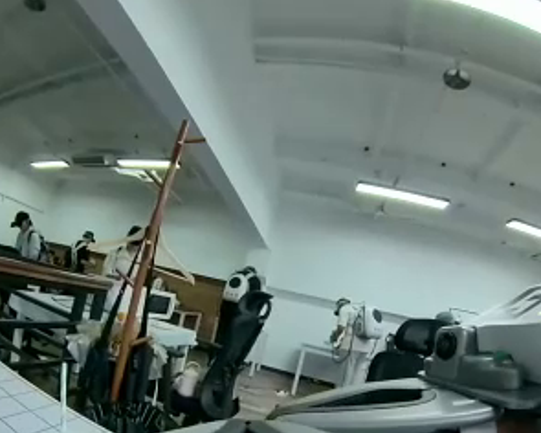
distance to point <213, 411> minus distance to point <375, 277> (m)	-3.18
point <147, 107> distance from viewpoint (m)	3.64
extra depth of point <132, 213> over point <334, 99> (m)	1.95
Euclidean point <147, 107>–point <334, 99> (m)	2.43
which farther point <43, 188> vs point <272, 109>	point <43, 188>
